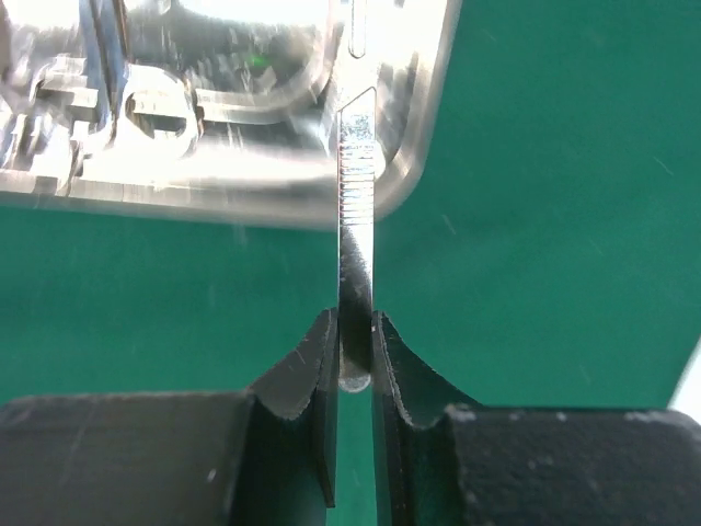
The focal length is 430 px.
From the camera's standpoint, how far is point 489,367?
9.01 inches

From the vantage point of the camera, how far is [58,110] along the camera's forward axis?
149 mm

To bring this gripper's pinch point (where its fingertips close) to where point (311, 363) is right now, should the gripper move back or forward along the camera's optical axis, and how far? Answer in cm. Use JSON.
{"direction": "back", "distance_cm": 5.2}

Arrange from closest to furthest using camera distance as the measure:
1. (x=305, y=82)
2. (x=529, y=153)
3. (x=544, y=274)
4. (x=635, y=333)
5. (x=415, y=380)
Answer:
(x=415, y=380) < (x=305, y=82) < (x=529, y=153) < (x=544, y=274) < (x=635, y=333)

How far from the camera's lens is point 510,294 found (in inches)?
8.11

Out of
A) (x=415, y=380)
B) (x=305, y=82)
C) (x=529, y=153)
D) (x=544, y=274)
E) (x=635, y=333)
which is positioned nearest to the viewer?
(x=415, y=380)

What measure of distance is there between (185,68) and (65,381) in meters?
0.16

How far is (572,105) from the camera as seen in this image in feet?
0.54

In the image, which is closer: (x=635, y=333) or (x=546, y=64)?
(x=546, y=64)

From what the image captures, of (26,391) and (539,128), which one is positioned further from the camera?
(26,391)

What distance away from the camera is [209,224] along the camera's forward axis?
0.18 meters

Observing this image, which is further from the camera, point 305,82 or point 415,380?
point 305,82

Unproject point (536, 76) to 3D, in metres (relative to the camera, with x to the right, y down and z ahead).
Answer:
(0.065, -0.072, 0.158)

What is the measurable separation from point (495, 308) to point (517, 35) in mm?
118

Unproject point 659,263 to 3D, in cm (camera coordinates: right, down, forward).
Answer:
(14.4, -0.3, 20.5)

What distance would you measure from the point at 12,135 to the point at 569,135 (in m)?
0.21

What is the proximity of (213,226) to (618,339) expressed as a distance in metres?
0.21

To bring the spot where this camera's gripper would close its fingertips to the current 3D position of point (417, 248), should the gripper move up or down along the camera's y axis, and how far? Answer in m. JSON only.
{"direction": "up", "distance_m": 0.027}

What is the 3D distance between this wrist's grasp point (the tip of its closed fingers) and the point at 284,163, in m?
0.07

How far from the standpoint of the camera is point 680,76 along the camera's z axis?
162mm

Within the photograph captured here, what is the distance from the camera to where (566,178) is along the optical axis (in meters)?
0.18

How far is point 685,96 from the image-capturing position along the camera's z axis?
0.17m

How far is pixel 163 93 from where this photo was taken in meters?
0.15

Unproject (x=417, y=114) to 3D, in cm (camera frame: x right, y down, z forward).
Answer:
(2.2, -5.8, 16.1)

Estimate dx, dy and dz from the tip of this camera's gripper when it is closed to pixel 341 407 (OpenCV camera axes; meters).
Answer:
(-0.008, 0.057, 0.086)

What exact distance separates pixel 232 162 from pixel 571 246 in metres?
0.15

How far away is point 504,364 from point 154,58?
8.19 inches
